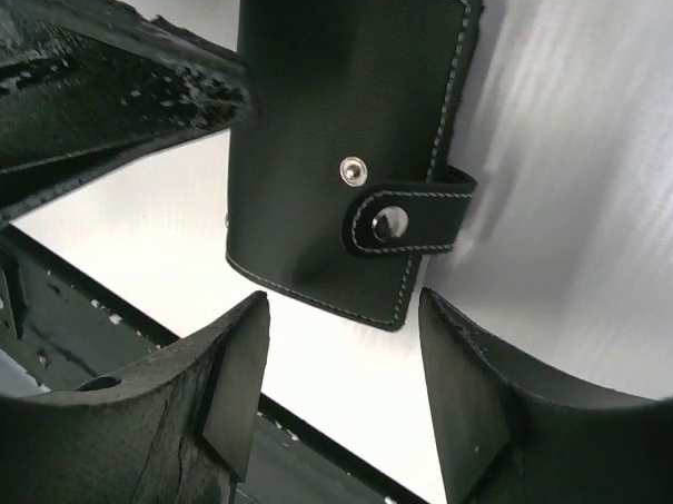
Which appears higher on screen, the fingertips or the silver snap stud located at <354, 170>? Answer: the silver snap stud located at <354, 170>
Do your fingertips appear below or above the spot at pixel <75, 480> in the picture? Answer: above
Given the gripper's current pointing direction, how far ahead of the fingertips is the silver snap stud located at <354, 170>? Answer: approx. 2.0 cm
